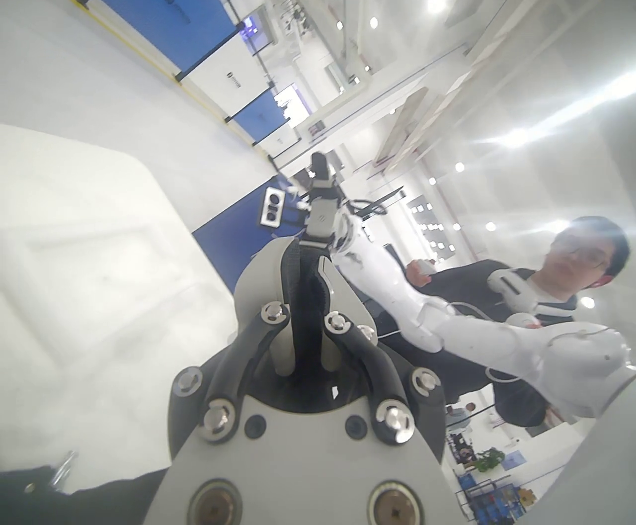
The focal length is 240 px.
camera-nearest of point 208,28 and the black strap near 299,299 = black strap near 299,299
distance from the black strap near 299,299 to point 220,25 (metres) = 4.3
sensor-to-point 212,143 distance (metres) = 3.4
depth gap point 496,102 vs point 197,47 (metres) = 2.1
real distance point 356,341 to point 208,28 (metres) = 4.3
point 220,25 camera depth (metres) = 2.9
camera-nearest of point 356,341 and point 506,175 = point 356,341
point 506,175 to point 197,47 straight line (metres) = 6.6
